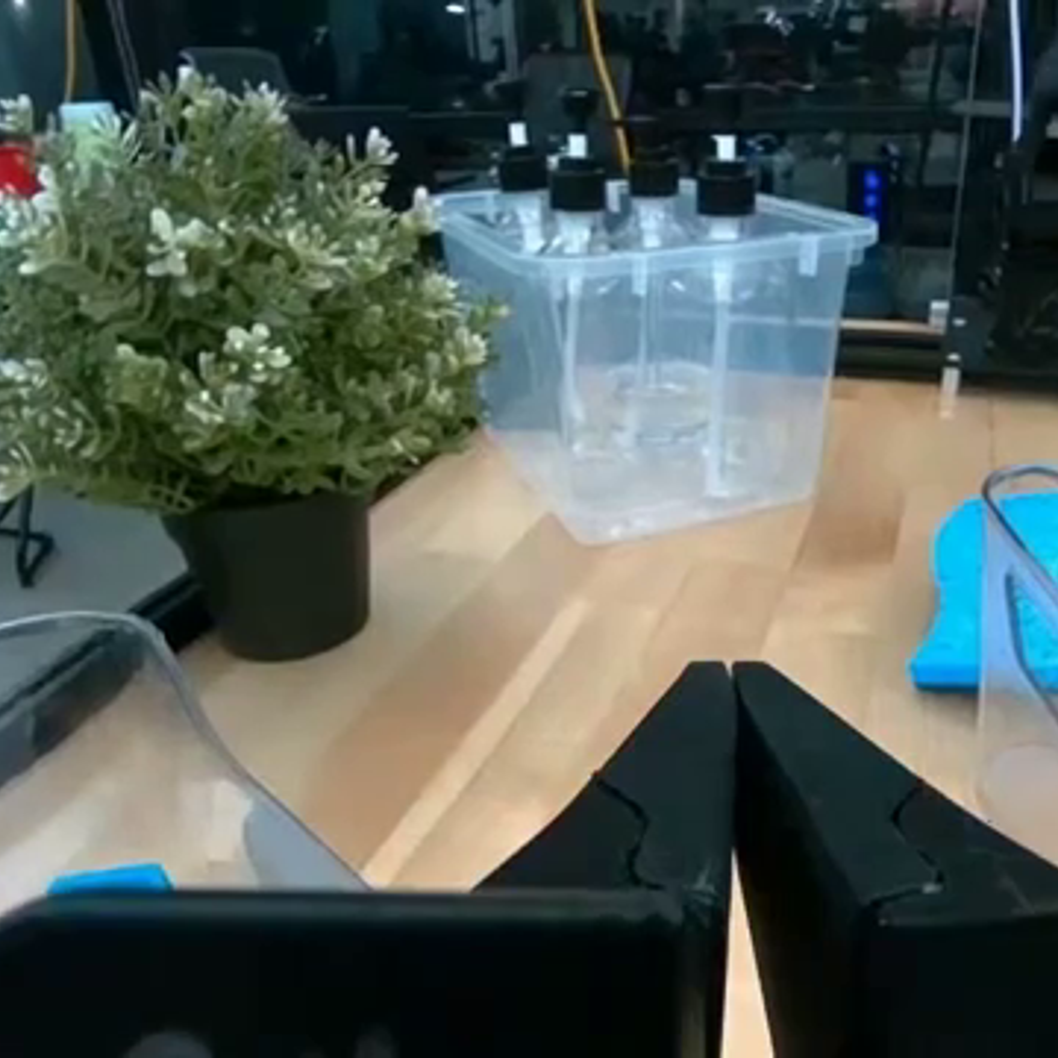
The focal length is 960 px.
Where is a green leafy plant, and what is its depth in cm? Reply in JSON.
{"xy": [213, 354], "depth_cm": 30.0}
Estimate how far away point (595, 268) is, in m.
0.41
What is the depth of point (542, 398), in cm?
47.2
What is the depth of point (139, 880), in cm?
27.6
